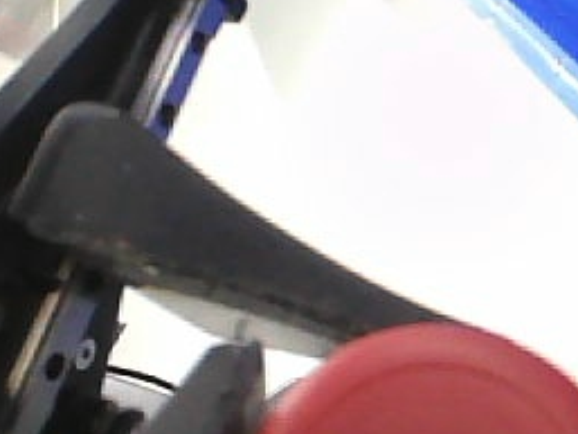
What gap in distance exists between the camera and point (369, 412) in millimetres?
104

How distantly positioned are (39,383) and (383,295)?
0.192ft

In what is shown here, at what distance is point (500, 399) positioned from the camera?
102 mm

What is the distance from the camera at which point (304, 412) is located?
0.105 m

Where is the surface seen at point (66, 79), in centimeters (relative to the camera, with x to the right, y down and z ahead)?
(-3.6, -2.3, 18.6)

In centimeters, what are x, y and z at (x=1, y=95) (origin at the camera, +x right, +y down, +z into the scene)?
(-4.6, -2.0, 18.4)

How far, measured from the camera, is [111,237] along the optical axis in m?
0.169

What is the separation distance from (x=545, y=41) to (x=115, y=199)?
266 mm

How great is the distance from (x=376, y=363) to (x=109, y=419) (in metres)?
0.097

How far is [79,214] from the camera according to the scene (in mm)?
171

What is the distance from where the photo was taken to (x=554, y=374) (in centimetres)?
10.3

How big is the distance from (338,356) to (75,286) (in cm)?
8.5

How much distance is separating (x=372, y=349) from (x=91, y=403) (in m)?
0.098

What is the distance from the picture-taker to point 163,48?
0.656ft

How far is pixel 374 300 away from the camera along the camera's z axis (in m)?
0.159

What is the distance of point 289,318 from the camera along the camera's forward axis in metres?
0.164

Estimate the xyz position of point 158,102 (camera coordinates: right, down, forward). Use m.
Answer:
(-0.023, -0.020, 0.198)

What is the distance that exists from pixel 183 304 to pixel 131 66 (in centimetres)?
4.5
